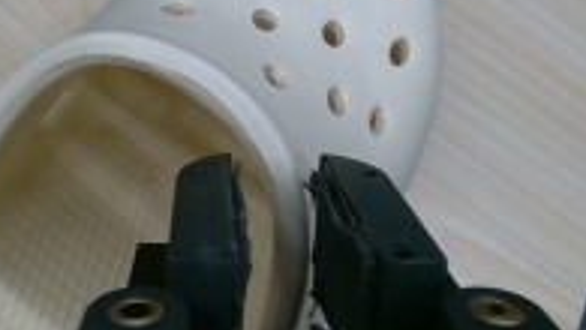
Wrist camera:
<question>what's the real distance the point at [524, 232] to the point at [214, 25]
(A) 40 millimeters (B) 295 millimeters (C) 78 millimeters (D) 152 millimeters</question>
<answer>D</answer>
<question>Under 400 millimeters from the camera, the point at [557, 283]?
(A) Yes (B) No</question>
<answer>A</answer>
<question>What's the distance to the point at [112, 154] from the camera position?
(A) 346 millimeters (B) 118 millimeters (C) 591 millimeters (D) 203 millimeters</question>
<answer>D</answer>
<question>Between the point at [452, 94] and the point at [10, 283], which is at greater depth?
(A) the point at [452, 94] (B) the point at [10, 283]</question>
<answer>A</answer>
